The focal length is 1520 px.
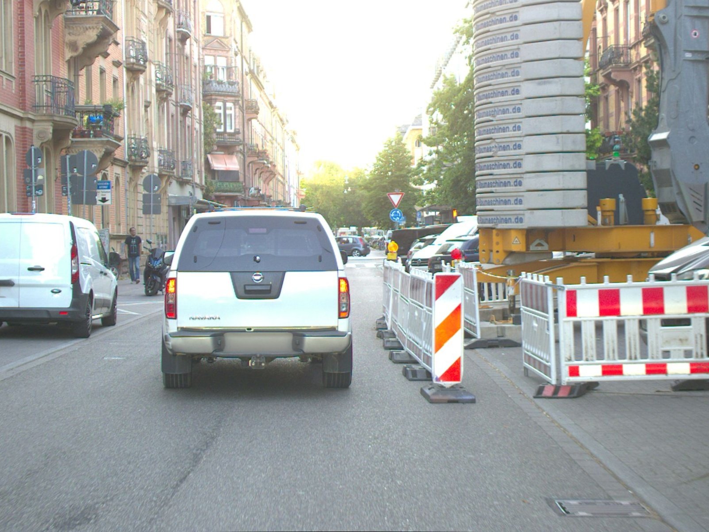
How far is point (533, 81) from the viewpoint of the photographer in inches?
885

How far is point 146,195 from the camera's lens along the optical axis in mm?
57033

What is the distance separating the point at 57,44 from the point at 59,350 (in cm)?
2181

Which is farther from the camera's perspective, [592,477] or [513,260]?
[513,260]

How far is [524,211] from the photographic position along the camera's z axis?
22761mm

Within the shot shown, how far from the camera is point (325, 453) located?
35.4 feet

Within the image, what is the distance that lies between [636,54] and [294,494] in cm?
5683

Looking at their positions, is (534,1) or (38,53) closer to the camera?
(534,1)

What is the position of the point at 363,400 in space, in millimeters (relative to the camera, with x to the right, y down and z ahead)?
(85, 1246, 14100)

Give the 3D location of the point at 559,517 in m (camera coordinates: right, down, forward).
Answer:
(1.15, 1.41, 8.59)

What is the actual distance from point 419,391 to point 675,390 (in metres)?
2.46

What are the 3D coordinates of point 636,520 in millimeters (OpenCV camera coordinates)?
(1579, 1413, 8515)

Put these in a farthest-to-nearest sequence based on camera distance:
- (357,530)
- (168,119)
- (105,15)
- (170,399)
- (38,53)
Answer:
(168,119) > (105,15) > (38,53) > (170,399) > (357,530)

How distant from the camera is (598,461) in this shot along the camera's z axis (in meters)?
10.6

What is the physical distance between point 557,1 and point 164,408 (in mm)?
11084

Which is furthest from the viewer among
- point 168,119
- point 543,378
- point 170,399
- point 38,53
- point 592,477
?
point 168,119

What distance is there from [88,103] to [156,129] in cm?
1903

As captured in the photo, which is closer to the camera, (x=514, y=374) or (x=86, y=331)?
(x=514, y=374)

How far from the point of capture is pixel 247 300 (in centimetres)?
1375

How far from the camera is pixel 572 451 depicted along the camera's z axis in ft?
36.4

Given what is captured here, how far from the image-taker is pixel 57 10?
39782 mm

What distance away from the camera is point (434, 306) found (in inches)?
658

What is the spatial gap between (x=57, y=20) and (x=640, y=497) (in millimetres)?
33097
